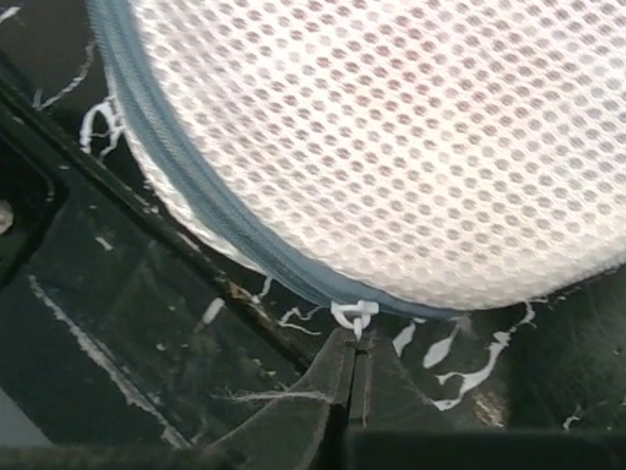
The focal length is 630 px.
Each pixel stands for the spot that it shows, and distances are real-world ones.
Q: distance pixel <547, 412> and pixel <258, 372>
A: 12.9 cm.
Q: How big is the depth gap between pixel <94, 414> and pixel <344, 295>?
A: 17.9 cm.
Q: What's the camera depth reading for pixel <547, 412>?
A: 22.8 cm.
Q: depth of pixel <444, 404>
A: 24.6 cm.
